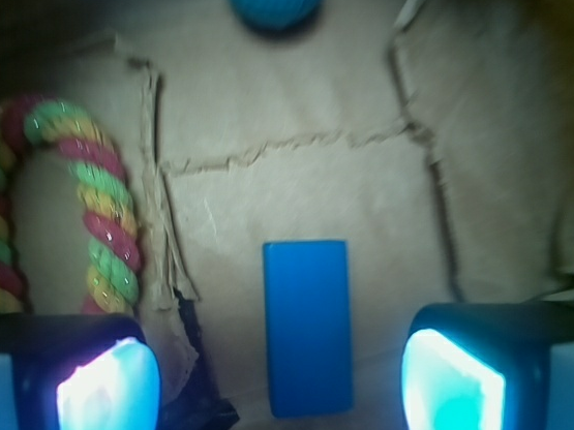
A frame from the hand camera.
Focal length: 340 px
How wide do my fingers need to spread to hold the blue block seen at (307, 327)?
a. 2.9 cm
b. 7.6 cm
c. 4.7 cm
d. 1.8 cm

a. 2.9 cm

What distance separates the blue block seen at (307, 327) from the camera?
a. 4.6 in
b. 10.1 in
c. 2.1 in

a. 4.6 in

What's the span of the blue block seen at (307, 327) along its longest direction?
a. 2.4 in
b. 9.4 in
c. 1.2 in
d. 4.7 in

a. 2.4 in

